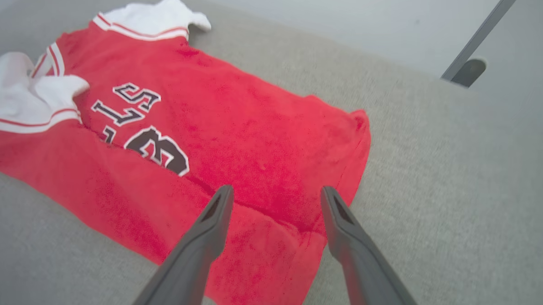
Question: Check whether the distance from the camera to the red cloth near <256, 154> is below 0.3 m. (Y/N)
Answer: Y.

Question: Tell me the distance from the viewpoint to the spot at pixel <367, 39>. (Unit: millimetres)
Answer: 509

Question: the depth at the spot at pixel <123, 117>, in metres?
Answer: 0.245

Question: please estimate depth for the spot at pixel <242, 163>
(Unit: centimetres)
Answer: 21.6

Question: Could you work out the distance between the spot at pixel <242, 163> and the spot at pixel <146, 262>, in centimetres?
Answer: 11.8

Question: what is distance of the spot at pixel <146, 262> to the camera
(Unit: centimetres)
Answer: 19.2

